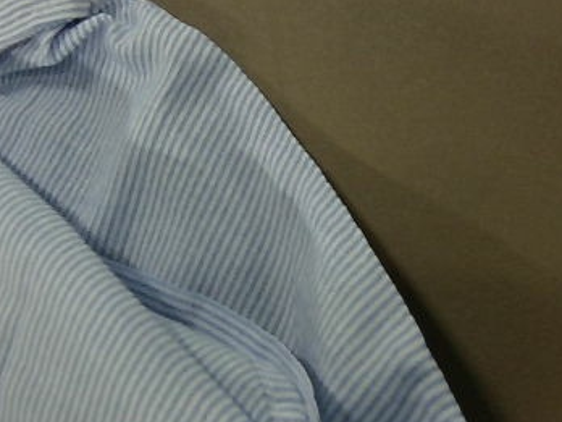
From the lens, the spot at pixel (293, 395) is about 17.6 cm away.
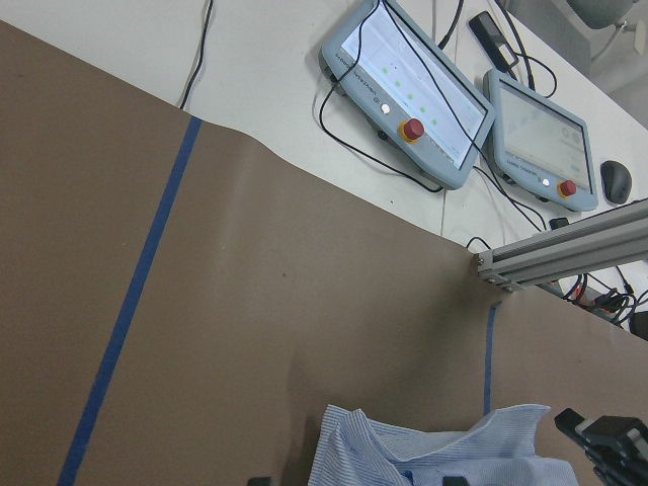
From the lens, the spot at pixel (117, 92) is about 40.0 cm away.
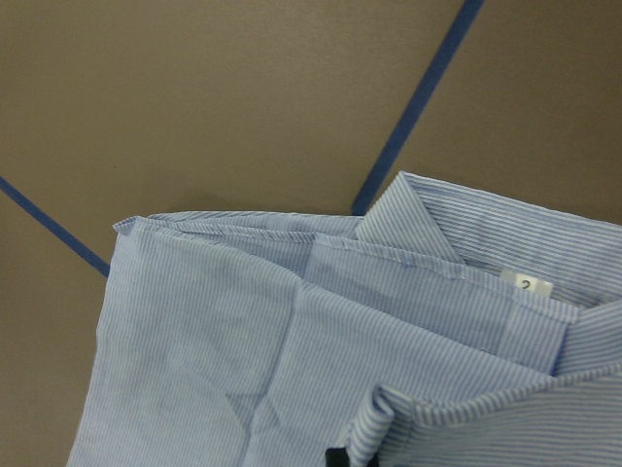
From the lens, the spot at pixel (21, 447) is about 38.8 cm away.
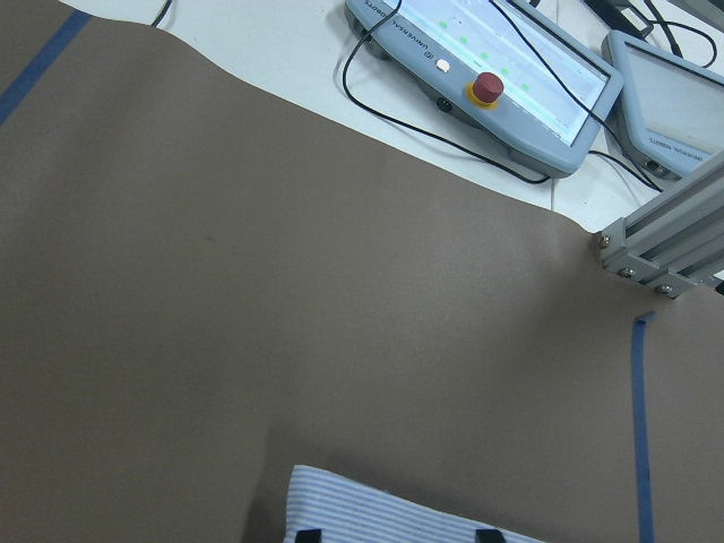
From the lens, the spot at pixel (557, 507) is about 27.9 cm away.
